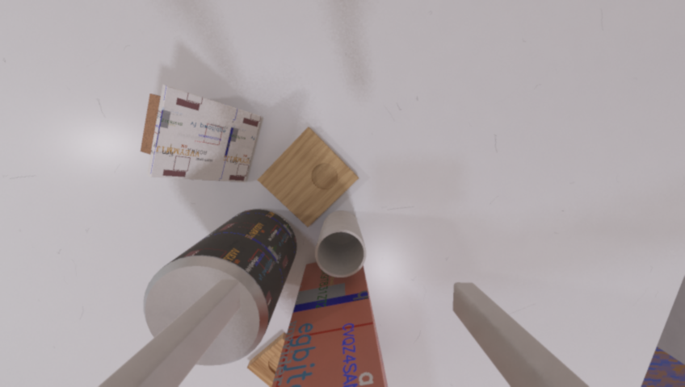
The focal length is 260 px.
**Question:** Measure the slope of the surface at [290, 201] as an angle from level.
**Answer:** approximately 0 deg

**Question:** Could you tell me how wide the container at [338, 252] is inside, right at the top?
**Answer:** approximately 35 mm

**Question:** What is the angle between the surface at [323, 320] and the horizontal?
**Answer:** approximately 90 deg

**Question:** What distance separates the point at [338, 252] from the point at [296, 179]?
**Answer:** approximately 77 mm

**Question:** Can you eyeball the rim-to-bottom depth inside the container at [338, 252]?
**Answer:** approximately 56 mm

